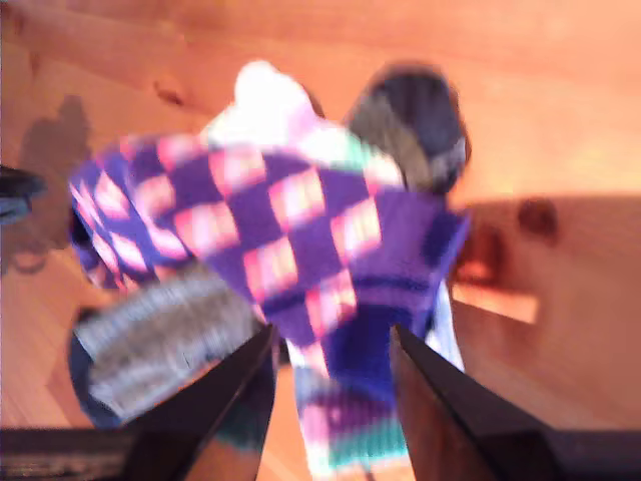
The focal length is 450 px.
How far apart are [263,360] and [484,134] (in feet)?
0.455

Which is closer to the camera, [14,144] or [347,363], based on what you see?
[347,363]

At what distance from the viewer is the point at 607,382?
15.6 cm

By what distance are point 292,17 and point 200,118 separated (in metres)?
0.087

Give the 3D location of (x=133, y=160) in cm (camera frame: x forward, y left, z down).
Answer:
(19.5, 8.2, -3.4)

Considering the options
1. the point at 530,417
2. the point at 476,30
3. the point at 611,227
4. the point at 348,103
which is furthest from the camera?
the point at 348,103

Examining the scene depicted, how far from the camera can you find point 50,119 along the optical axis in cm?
42.7

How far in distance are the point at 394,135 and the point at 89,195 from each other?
0.151 metres

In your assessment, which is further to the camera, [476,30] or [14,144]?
[14,144]

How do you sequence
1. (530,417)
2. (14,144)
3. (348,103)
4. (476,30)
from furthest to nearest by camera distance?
(14,144) → (348,103) → (476,30) → (530,417)

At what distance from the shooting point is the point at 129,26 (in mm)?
374

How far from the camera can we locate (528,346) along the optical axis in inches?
6.74

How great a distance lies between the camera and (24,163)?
0.443 meters

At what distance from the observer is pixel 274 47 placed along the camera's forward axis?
0.896 feet

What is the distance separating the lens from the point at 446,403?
8.7 centimetres

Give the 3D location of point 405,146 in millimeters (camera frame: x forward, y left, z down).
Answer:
(192, -33, -39)

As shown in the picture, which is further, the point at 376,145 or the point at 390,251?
the point at 376,145

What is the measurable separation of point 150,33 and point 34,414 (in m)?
0.309

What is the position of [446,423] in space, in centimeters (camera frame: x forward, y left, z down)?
(8.7, -2.3, 3.5)

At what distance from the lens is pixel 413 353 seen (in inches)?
4.29

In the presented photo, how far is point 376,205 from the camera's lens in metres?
0.170

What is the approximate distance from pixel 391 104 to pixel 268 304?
0.317ft

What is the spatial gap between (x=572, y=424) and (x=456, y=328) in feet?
0.167
